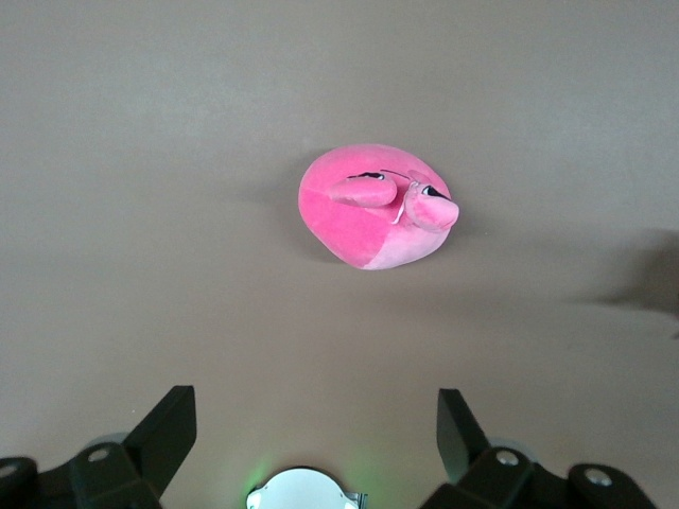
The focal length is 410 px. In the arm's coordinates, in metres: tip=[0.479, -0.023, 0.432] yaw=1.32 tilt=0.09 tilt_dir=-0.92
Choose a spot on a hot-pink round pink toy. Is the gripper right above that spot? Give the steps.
Hot-pink round pink toy: at (371, 206)
Spot straight below the gripper: (352, 256)
Offset right in the image ≈ 0.026 m
Offset up in the image ≈ 0.075 m
Image right, in the arm's axes = (cos(yaw), sin(yaw)) = (cos(1.32), sin(1.32)) = (0.248, 0.969)
Image up, in the arm's axes = (-sin(yaw), cos(yaw)) = (-0.969, 0.248)
Move = offset right × image right + offset up × image up = 0.026 × (0.248, 0.969) + 0.075 × (-0.969, 0.248) = (-0.066, 0.044) m
Target = tip + move = (0.479, -0.023) + (-0.066, 0.044) = (0.413, 0.021) m
Distance to move = √((-0.066)² + 0.044²) = 0.079 m
Lined up (within 0.02 m)? 0.079 ≥ 0.02, so no
